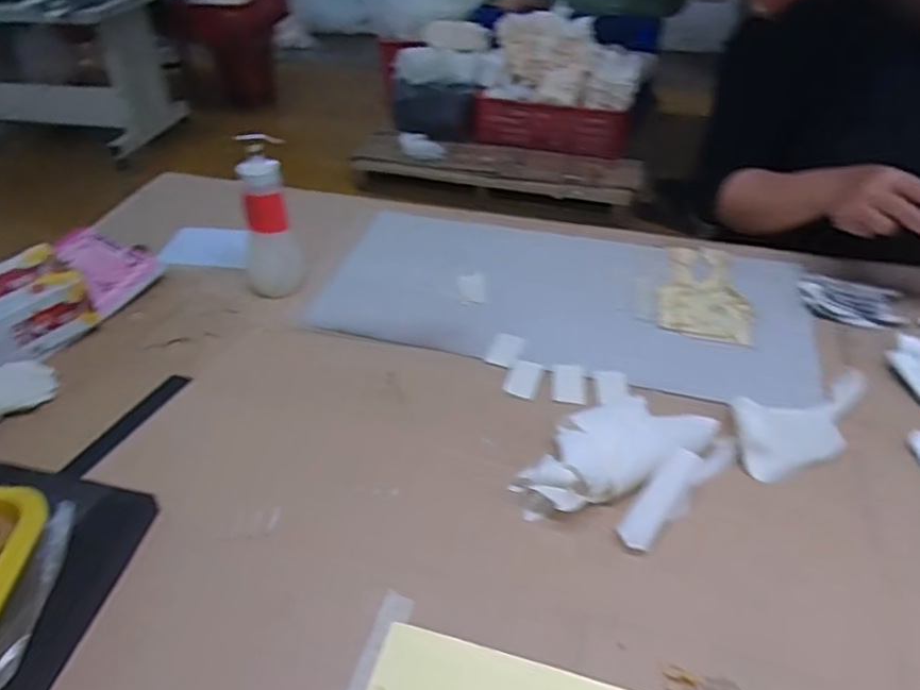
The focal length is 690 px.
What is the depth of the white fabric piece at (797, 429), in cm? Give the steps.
Opposite edges: (731, 415), (865, 383)
Real span ≈ 13.3 cm
Apparent span = √((865 - 731)² + (415 - 383)²) = 138 px
Distance = focal length · real span / apparent span = 690 · 13.3 / 138 = 66.5 cm
